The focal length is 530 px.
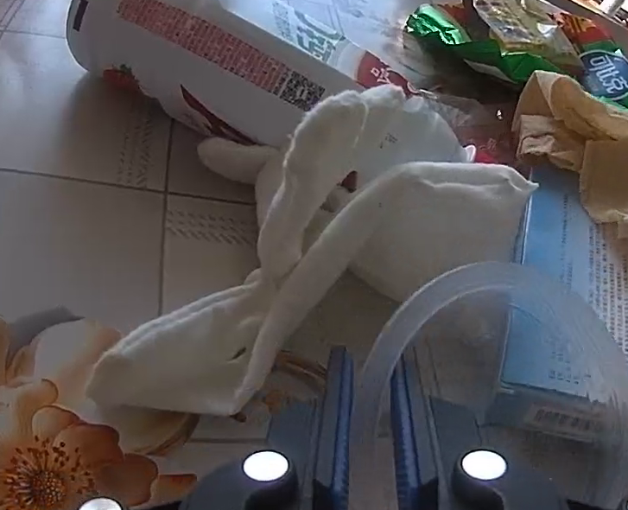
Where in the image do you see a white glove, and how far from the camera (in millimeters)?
[364, 190], 164 millimeters

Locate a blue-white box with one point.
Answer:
[587,312]

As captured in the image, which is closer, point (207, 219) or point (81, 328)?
point (81, 328)

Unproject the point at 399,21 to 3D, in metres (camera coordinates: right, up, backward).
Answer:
(0.063, 0.179, -0.376)

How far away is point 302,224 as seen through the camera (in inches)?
6.18

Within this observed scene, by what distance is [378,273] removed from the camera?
189mm

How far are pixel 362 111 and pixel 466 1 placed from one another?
0.314 m

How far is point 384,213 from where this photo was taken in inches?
6.55

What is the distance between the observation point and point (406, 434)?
0.295 ft

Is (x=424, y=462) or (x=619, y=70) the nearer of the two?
(x=424, y=462)

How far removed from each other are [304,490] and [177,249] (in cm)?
13.3

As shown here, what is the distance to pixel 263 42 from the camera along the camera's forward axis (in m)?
0.190

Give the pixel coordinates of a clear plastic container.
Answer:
[499,338]

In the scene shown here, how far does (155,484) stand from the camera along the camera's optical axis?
14.2 cm

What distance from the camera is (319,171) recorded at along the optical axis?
0.465ft

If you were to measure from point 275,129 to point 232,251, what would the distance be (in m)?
0.049

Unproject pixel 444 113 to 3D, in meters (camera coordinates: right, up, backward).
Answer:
(0.076, 0.083, -0.298)

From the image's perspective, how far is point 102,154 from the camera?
0.208 metres

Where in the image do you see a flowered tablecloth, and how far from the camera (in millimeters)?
(19, 190), 184 millimeters

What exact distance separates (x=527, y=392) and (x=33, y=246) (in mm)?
175

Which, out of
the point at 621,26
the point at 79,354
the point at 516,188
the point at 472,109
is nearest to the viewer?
the point at 79,354
